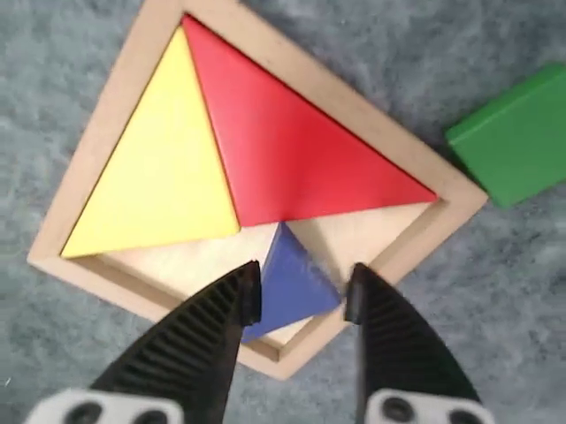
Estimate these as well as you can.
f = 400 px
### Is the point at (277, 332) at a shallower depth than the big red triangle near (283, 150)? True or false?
false

